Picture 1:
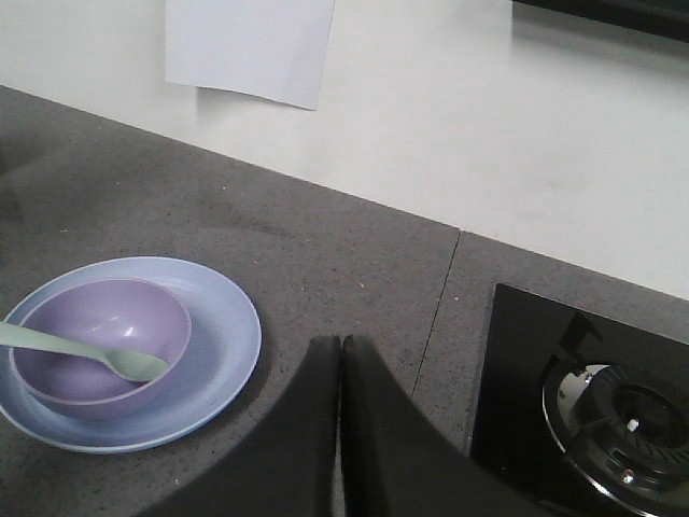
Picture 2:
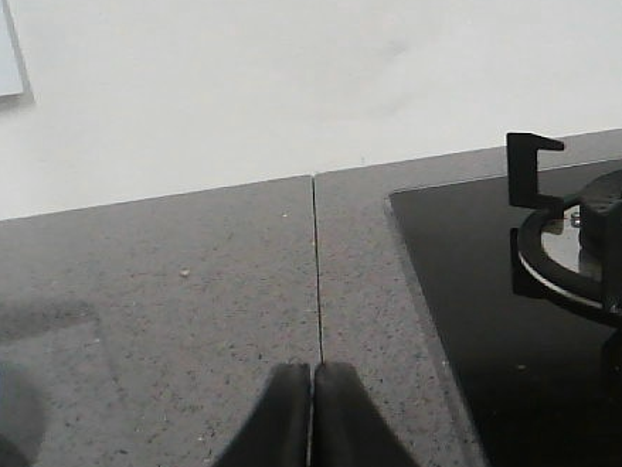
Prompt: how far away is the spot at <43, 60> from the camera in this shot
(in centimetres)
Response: The spot at <43, 60> sits about 58.9cm away.

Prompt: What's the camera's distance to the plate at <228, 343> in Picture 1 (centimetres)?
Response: Depth: 49.9cm.

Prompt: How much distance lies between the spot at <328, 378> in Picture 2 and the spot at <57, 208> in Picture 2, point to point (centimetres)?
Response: 57.4cm or so.

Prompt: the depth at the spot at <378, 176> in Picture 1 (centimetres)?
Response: 72.9cm, roughly.

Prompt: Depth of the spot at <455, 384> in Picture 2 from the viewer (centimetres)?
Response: It's 30.2cm away.

